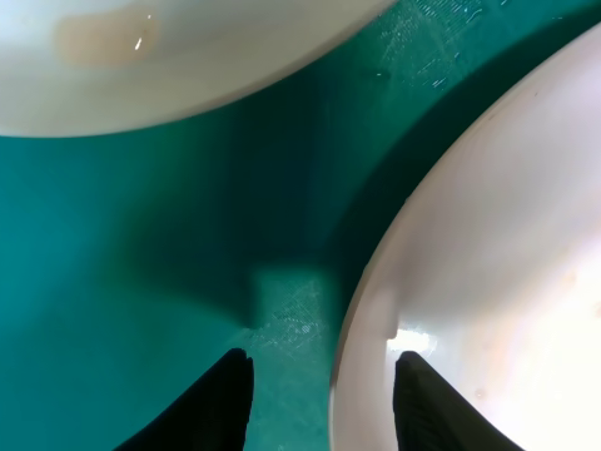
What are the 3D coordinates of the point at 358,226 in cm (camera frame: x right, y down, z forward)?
(1.4, 0.0, 9.7)

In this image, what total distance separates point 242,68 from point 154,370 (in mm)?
84

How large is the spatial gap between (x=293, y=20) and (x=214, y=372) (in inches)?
2.67

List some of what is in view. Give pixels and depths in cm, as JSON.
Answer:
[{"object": "back plate", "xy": [147, 50], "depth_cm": 8.2}]

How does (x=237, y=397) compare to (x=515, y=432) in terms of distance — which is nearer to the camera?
(x=237, y=397)

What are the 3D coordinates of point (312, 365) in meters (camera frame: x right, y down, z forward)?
(0.003, 0.038, 0.111)

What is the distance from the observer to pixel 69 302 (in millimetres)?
108

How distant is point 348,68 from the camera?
0.283ft

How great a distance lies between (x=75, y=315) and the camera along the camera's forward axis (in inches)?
4.28

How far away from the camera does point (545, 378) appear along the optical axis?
10.6cm

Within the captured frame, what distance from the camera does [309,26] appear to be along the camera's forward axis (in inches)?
2.75

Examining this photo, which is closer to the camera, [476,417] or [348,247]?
[476,417]

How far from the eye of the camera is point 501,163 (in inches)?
3.43

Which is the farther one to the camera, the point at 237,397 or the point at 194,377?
the point at 194,377

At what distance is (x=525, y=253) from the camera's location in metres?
0.10

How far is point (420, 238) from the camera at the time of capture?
0.09 meters

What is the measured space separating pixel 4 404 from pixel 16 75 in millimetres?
92

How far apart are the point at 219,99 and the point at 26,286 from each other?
76mm
